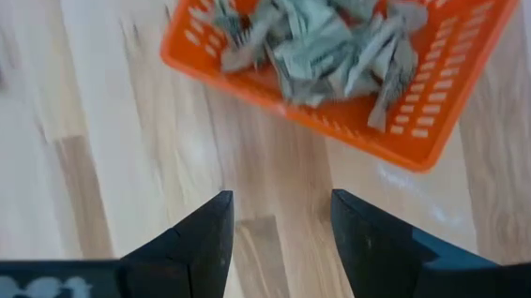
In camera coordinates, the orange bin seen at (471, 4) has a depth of 16cm.
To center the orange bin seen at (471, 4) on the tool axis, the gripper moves 11cm right and 8cm up.
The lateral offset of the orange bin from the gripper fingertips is 11cm right.
